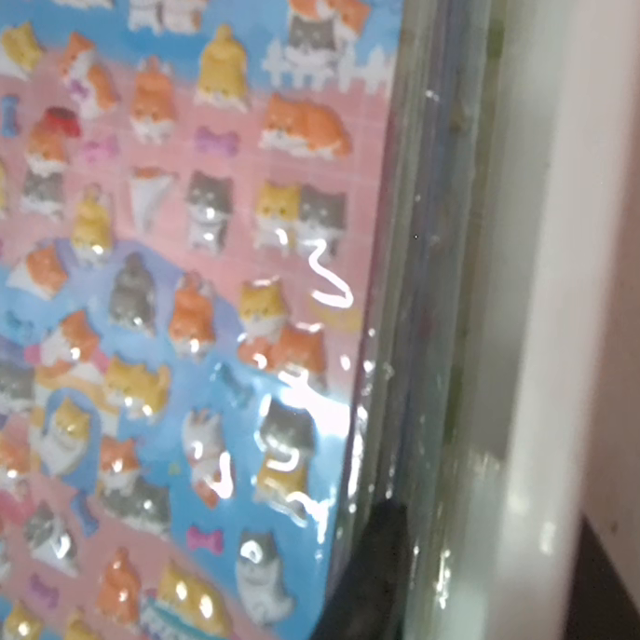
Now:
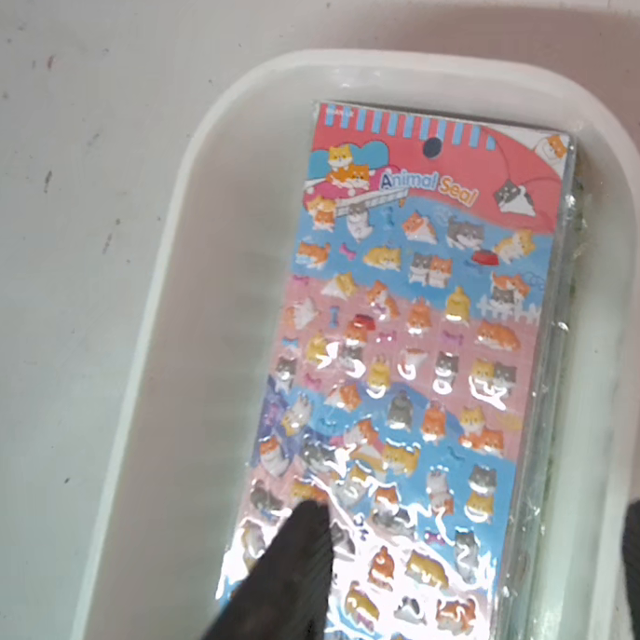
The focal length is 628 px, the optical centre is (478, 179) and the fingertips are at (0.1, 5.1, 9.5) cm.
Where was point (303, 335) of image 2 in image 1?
out of view
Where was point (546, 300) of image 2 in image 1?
[406, 38]
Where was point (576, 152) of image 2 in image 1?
out of view
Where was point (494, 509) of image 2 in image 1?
[310, 491]
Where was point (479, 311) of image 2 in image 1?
[266, 76]
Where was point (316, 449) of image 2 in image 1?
[3, 368]
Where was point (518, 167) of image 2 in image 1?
out of view
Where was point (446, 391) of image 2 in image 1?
[211, 252]
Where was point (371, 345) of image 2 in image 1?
[73, 166]
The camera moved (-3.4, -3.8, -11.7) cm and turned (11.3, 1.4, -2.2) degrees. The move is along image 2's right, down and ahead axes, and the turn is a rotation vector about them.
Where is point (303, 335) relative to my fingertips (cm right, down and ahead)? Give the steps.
Same point in image 1: out of view, so can't triangulate
Depth by eye ≈ 23.0 cm
Right of the camera ≈ -6.4 cm
Down from the camera ≈ 5.3 cm
Offset = (right, down, depth) − fingertips = (-6.4, 5.3, 23.0) − (0.1, 5.1, 9.5) = (-6.5, 0.2, 13.5) cm
Between the fingers? no
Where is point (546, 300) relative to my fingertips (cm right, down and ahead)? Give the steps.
Same point in image 1: (406, 38)
Lens distortion: small
With the camera's turn undone = (406, 38) rotated by (-11.3, -1.4, 2.2) degrees = (395, 161)
Disparity in x = 395 − 546 = -151 px
Pixels from centre = 395 − 478 = -83 px
Depth = (focal length × move right − pixels from centre × move ahead) ÷ disparity = (628 × (-3.4) − (-83) × (-11.7)) ÷ (-151) = (-2135.2 − 971.1) ÷ (-151) = -3106.3 ÷ (-151) = 20.6 cm
Right of the camera ≈ 2.2 cm
Down from the camera ≈ 3.7 cm
Offset = (right, down, depth) − fingertips = (2.2, 3.7, 20.6) − (0.1, 5.1, 9.5) = (2.1, -1.4, 11.1) cm
Between the fingers? no
